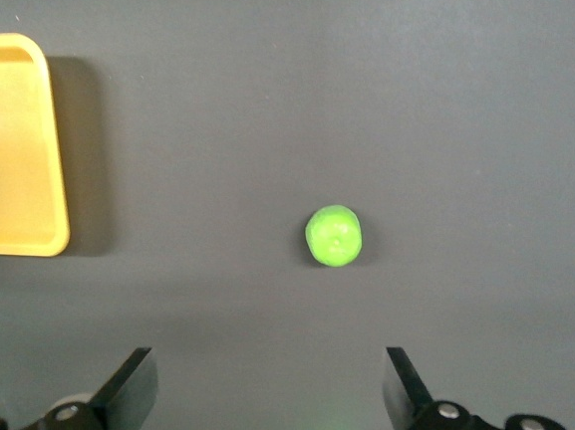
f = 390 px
[request] depth from camera for the spot at pixel 503,249
Report lengths in millimeters.
[reply] 524 millimetres.
[request] What distance is the spot at pixel 164,123 from the camera at (millimeters)?
[reply] 510 millimetres.
[request] the camera and the spot at pixel 107,153 more than 300 millimetres apart? Reply YES or NO.
[reply] YES.
[request] Tell me which of the spot at pixel 165,50 and the spot at pixel 54,330 is more distant from the lens.
[reply] The spot at pixel 54,330.
[request] Work out how far the spot at pixel 325,66 is from the camera's viewpoint. Report lengths in millimeters.
[reply] 490 millimetres.
[request] For this image, determine the depth of the spot at pixel 149,84. Report lengths in millimeters.
[reply] 501 millimetres.
